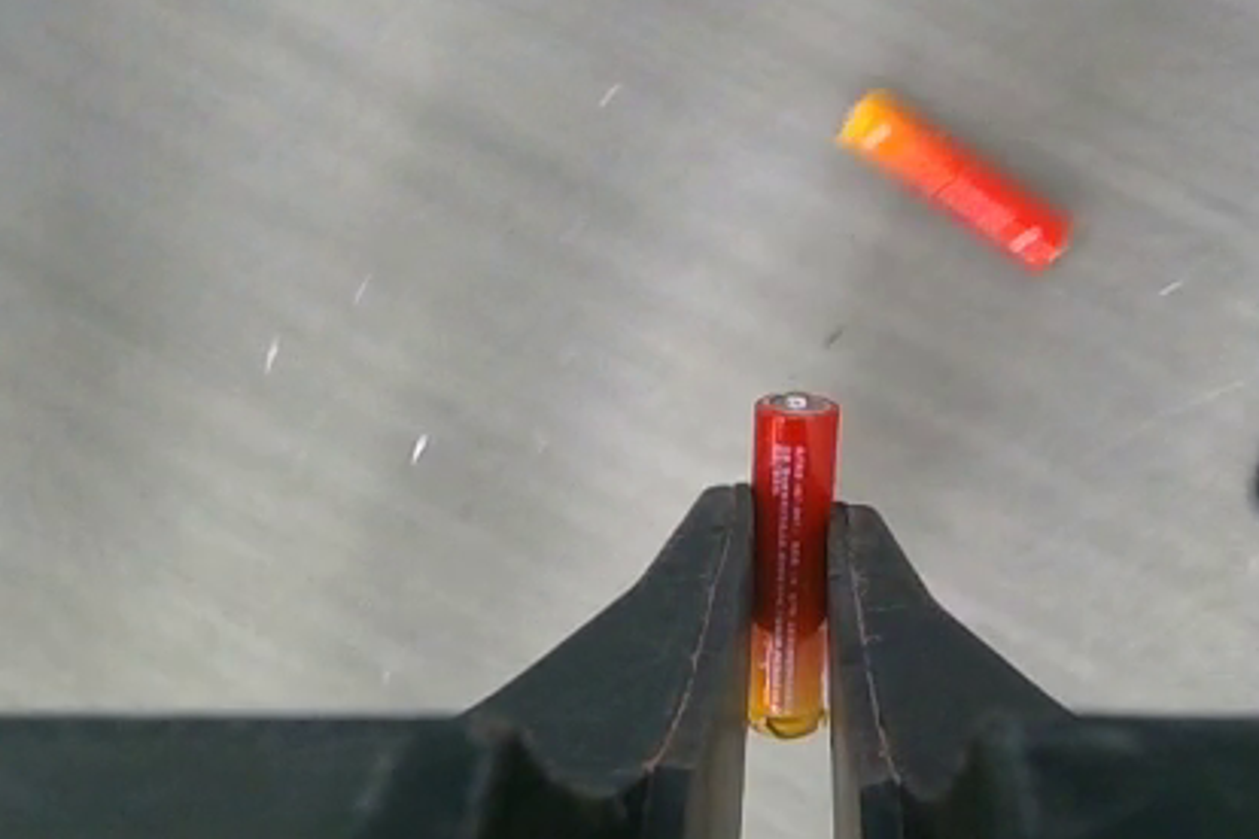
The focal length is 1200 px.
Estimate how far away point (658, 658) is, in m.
0.091
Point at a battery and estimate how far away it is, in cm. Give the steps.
Pixel: (798, 448)
Edges: (781, 737), (799, 394)
Size in pixels = sqrt((799 - 781)^2 + (737 - 394)^2) = 343 px
True size ≈ 4.0 cm
Depth = focal length * true size / size in pixels = 1200 * 4.0 / 343 = 14.0 cm
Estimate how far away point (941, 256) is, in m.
0.214
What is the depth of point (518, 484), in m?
0.231
